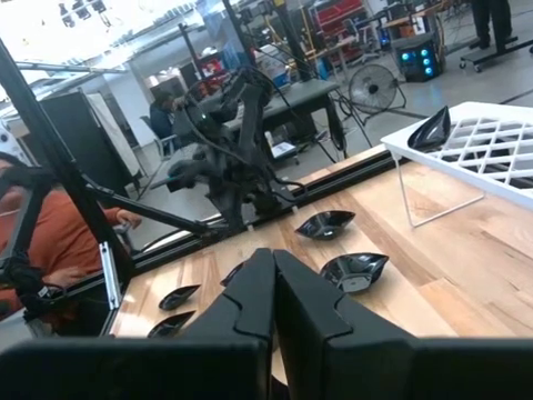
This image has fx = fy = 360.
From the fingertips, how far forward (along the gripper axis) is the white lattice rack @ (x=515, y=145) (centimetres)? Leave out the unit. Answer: 28.1
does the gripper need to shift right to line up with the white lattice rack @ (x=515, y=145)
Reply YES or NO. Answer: YES
